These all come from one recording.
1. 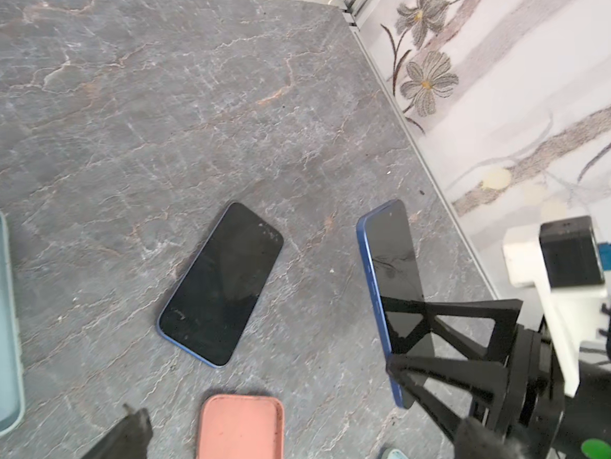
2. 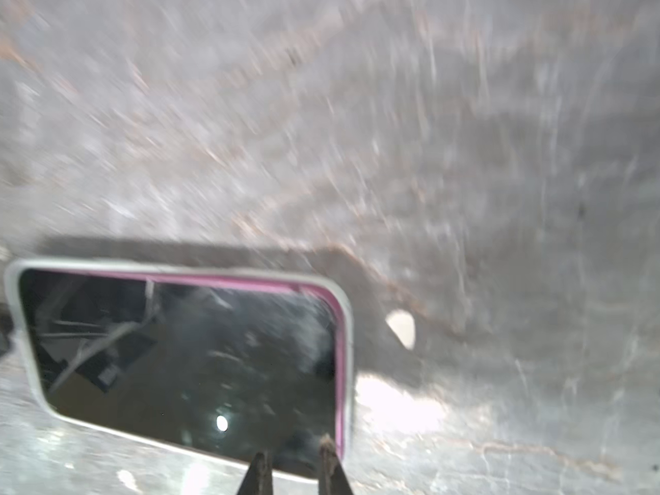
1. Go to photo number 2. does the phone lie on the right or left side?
Left.
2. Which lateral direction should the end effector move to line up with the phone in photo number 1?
Left.
